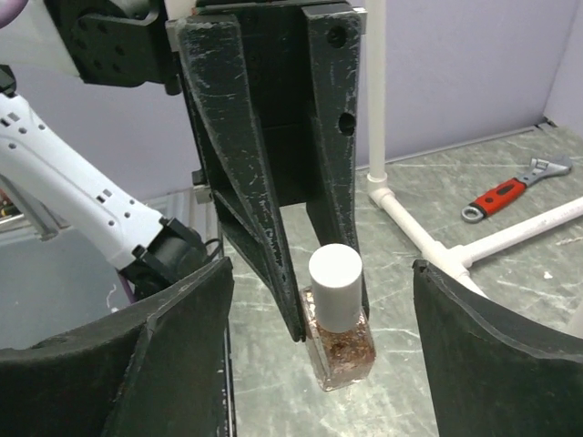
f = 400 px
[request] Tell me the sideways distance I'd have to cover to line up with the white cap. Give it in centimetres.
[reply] right: 0.6
